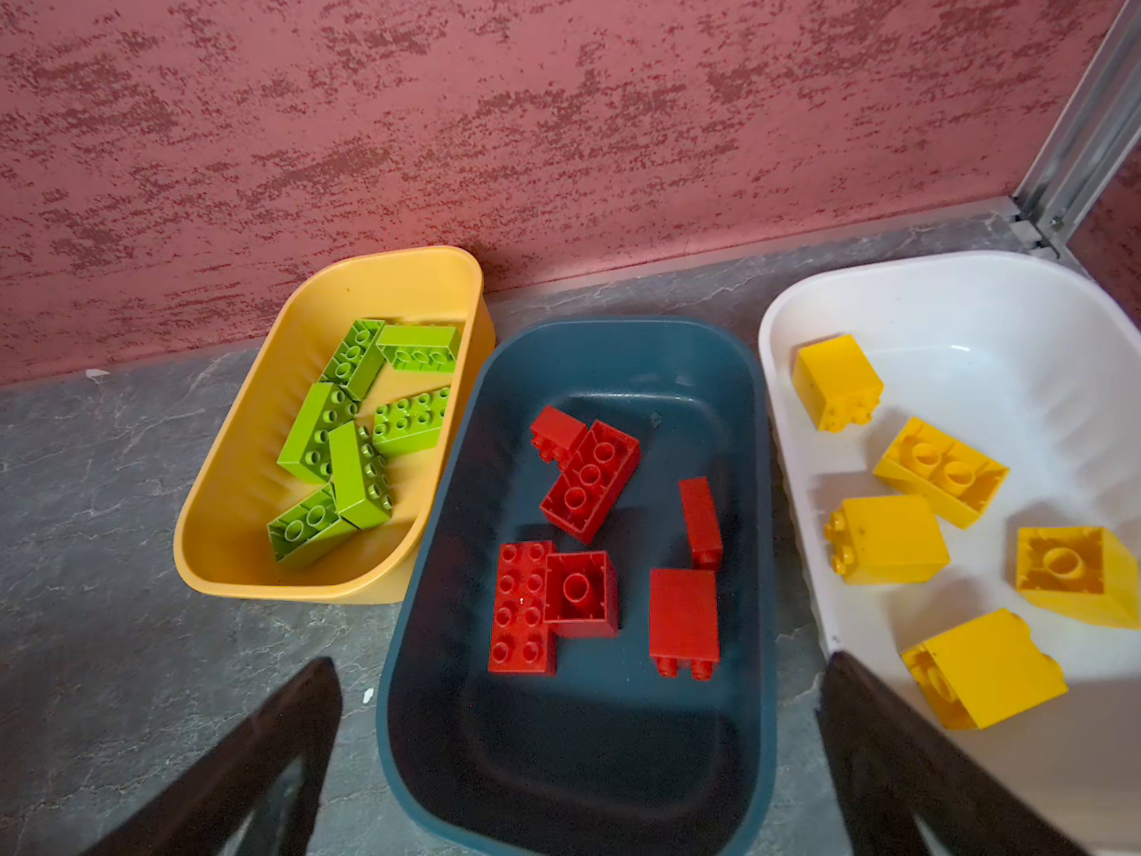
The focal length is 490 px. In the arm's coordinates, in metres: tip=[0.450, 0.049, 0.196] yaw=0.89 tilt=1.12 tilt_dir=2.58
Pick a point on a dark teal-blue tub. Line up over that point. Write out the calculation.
Dark teal-blue tub: pixel (602, 757)
Going straight down, the gripper lands at: (656, 749)
Gap right in the image ≈ -0.027 m
Gap up in the image ≈ -0.002 m
Image right, in the arm's axes = (cos(yaw), sin(yaw)) = (cos(0.89), sin(0.89)) = (0.629, 0.777)
Image up, in the arm's axes = (-sin(yaw), cos(yaw)) = (-0.777, 0.629)
Move = gap right · image right + gap up · image up = -0.027 · (0.629, 0.777) + (-0.002) · (-0.777, 0.629) = (-0.015, -0.022) m
Target = tip + move = (0.450, 0.049) + (-0.015, -0.022) = (0.435, 0.027) m
Length of the move = √((-0.015)² + (-0.022)²) = 0.027 m
Lined up to begin with (within 0.02 m)? 0.027 ≥ 0.02, so no
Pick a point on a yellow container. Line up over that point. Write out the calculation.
Yellow container: pixel (423, 286)
Going straight down, the gripper lands at: (656, 749)
Gap right in the image ≈ -0.150 m
Gap up in the image ≈ 0.295 m
Image right, in the arm's axes = (cos(yaw), sin(yaw)) = (cos(0.89), sin(0.89)) = (0.629, 0.777)
Image up, in the arm's axes = (-sin(yaw), cos(yaw)) = (-0.777, 0.629)
Move = gap right · image right + gap up · image up = -0.150 · (0.629, 0.777) + 0.295 · (-0.777, 0.629) = (-0.324, 0.069) m
Target = tip + move = (0.450, 0.049) + (-0.324, 0.069) = (0.126, 0.118) m
Length of the move = √((-0.324)² + 0.069²) = 0.331 m
Lined up to begin with (within 0.02 m)? 0.331 ≥ 0.02, so no
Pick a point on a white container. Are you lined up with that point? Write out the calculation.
White container: pixel (1003, 350)
Going straight down, the gripper lands at: (656, 749)
Gap right in the image ≈ 0.225 m
Gap up in the image ≈ 0.180 m
Image right, in the arm's axes = (cos(yaw), sin(yaw)) = (cos(0.89), sin(0.89)) = (0.629, 0.777)
Image up, in the arm's axes = (-sin(yaw), cos(yaw)) = (-0.777, 0.629)
Move = gap right · image right + gap up · image up = 0.225 · (0.629, 0.777) + 0.180 · (-0.777, 0.629) = (0.002, 0.288) m
Target = tip + move = (0.450, 0.049) + (0.002, 0.288) = (0.452, 0.337) m
Length of the move = √(0.002² + 0.288²) = 0.288 m
Lined up (within 0.02 m)? 0.288 ≥ 0.02, so no
